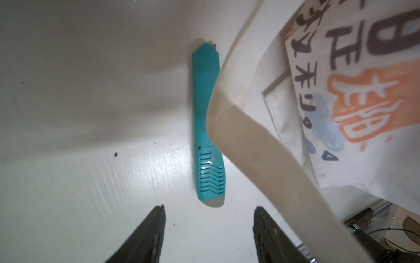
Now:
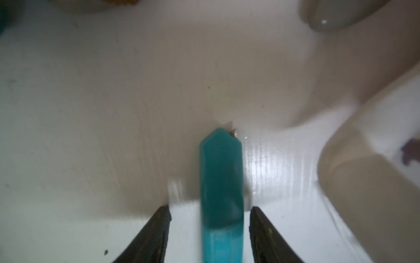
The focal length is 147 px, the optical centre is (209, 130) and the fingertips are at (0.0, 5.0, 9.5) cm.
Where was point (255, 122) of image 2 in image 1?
[226, 41]
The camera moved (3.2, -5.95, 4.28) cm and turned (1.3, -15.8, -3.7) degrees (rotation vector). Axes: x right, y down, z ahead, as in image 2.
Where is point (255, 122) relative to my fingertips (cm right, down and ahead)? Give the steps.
Match in image 1: (226, 41)
Lens distortion: small, but non-square pixels can throw off triangulation
Estimated depth ≈ 8.0 cm
Right of the camera = (x - centre x) * depth / focal length = (255 - 209) * 8.0 / 147 = 2.5 cm
Down from the camera = (y - centre y) * depth / focal length = (122 - 130) * 8.0 / 147 = -0.4 cm
Offset = (right, down, depth) - fingertips = (2.5, -0.4, 8.0) - (0.0, 5.0, 9.5) = (2.5, -5.4, -1.5) cm
Would closing now pinch that exact spot? no
